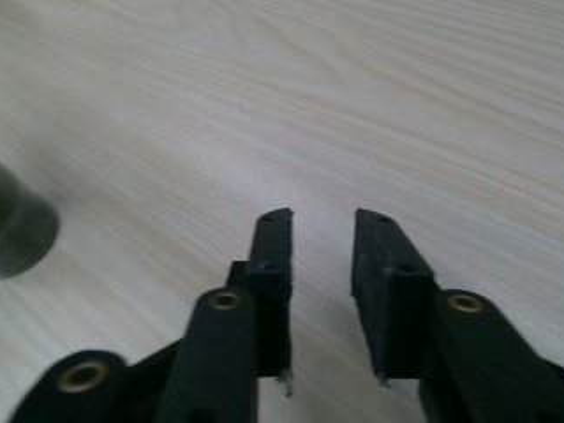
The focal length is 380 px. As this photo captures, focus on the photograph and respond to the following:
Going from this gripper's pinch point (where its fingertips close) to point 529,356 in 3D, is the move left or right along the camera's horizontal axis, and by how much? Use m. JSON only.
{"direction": "right", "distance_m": 0.027}

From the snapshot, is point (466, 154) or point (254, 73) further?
point (254, 73)

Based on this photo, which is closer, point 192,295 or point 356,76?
point 192,295

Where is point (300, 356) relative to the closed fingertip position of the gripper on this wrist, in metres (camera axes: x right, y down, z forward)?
(-0.004, 0.040, 0.011)

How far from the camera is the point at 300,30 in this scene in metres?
0.198

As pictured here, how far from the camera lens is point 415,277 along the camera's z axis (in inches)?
2.75

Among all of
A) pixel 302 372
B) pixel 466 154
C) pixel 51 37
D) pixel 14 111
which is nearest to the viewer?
pixel 302 372

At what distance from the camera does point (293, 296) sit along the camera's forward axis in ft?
0.433

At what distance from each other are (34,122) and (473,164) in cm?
20.3

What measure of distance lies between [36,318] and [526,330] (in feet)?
0.549

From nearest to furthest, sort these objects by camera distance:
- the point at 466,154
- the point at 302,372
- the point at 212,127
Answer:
the point at 302,372
the point at 466,154
the point at 212,127

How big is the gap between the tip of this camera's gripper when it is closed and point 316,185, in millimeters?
43

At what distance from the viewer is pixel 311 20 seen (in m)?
0.201

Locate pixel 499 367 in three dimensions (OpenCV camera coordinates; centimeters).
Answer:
(3.1, 2.2, 5.4)

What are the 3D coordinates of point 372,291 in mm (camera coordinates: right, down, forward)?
(19, 17, 82)

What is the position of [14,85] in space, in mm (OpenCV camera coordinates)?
(-143, -67, 204)

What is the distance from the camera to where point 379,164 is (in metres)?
0.153

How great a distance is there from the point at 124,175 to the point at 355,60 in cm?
11.9

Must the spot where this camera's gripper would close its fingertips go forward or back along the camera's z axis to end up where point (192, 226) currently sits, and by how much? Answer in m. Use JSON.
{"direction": "forward", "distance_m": 0.038}

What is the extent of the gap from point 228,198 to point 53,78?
0.423 feet

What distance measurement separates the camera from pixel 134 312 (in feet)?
0.447

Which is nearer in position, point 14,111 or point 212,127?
point 212,127

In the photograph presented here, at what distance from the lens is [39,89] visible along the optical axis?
0.200m

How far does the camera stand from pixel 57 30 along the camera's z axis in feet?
0.733

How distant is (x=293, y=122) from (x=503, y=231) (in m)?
0.093

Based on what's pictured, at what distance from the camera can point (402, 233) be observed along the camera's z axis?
0.084 m

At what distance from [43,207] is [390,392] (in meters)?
0.146
